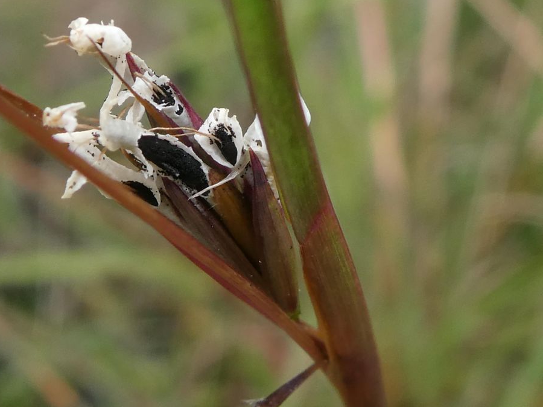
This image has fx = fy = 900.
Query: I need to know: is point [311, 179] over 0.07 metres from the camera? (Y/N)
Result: N.
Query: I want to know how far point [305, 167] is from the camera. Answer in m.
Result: Approximately 0.030 metres.
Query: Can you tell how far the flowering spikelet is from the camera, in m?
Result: Approximately 0.035 metres.
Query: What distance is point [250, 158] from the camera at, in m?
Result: Approximately 0.036 metres.
